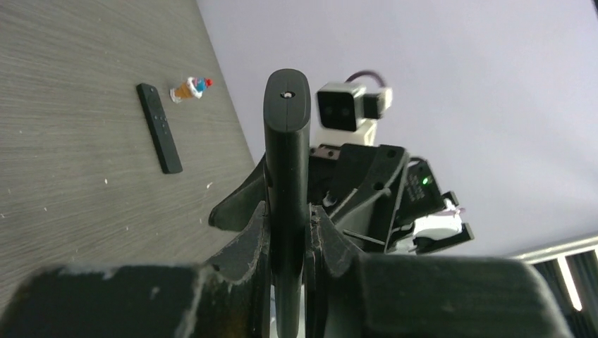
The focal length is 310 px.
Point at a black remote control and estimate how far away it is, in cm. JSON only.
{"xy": [165, 146], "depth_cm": 48.2}
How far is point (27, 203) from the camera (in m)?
0.274
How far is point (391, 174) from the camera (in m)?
0.228
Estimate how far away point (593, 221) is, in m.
0.754
